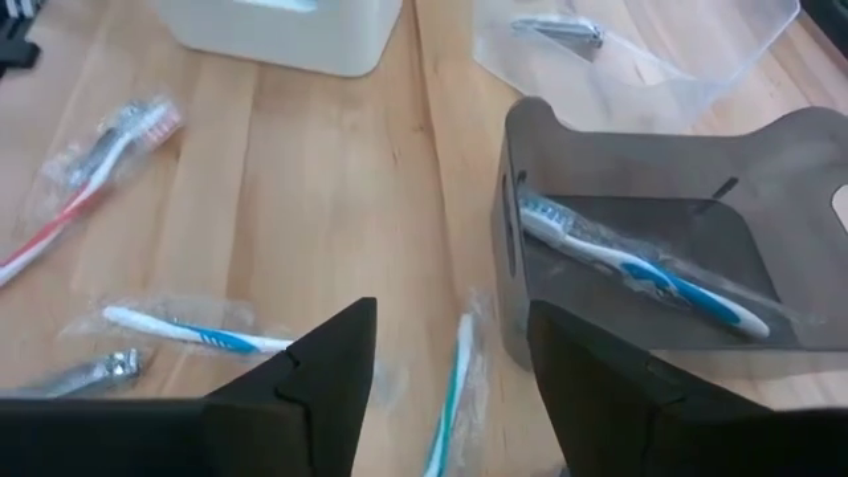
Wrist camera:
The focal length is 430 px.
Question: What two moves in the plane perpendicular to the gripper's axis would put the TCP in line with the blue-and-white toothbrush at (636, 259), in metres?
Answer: right: 0.120 m; down: 0.045 m

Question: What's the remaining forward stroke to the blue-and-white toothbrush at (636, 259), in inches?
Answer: 5.6 in

